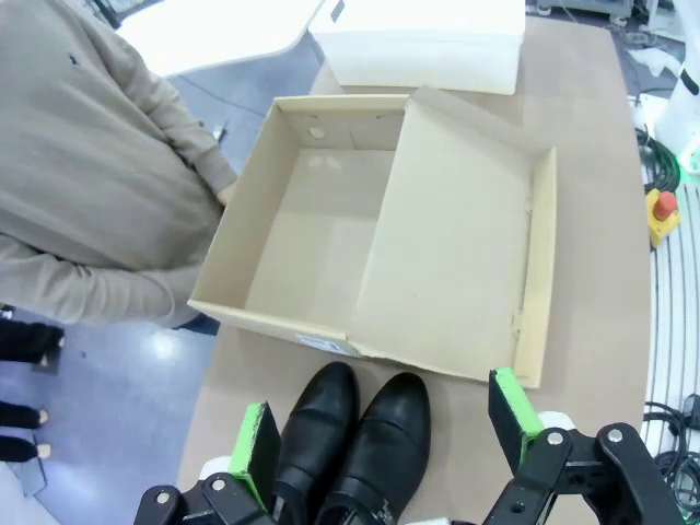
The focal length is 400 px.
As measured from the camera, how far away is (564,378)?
0.43m

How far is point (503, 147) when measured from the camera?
523 millimetres

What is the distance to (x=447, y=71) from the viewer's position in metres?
0.59

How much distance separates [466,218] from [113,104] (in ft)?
1.79

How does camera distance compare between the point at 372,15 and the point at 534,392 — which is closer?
the point at 534,392

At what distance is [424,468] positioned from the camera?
41.4cm

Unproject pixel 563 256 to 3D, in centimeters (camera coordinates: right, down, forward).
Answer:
(28.2, -1.8, 48.3)

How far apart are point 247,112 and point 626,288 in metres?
2.08

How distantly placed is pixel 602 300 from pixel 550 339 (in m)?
0.09

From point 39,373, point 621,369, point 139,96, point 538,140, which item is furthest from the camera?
point 39,373

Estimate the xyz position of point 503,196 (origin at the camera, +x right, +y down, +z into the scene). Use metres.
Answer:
(0.201, -0.098, 0.501)

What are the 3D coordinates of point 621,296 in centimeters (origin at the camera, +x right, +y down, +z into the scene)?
(35.3, 3.6, 44.1)

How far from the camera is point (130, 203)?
0.54 metres

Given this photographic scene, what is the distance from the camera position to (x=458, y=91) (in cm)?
63.1

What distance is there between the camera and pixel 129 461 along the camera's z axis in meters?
1.54

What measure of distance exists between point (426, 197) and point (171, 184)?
0.43 m

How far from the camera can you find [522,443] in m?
0.10

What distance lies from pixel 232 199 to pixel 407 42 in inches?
14.35

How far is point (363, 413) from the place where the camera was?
44.9 cm

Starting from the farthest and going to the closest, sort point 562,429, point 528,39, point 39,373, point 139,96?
point 39,373 → point 528,39 → point 139,96 → point 562,429

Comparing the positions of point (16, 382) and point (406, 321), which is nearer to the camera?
point (406, 321)

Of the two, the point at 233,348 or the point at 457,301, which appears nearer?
the point at 457,301

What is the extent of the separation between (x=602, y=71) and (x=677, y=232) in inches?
13.06
